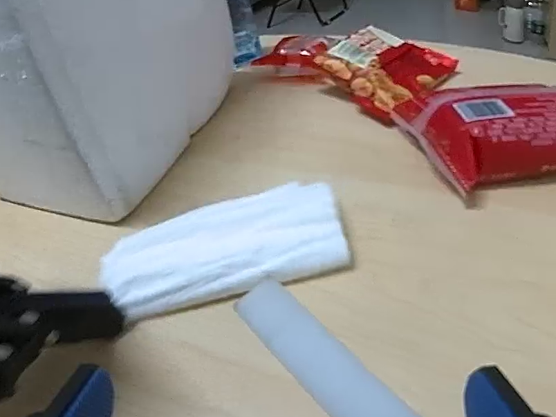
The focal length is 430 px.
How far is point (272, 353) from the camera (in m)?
0.17
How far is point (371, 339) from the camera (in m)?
0.17
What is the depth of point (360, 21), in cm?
245.3
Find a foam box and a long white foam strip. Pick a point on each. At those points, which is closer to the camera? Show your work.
Foam box: at (73, 79), depth ≈ 18.3 cm
Long white foam strip: at (357, 401), depth ≈ 14.4 cm
Compare the depths: 14.4 < 18.3
Answer: long white foam strip
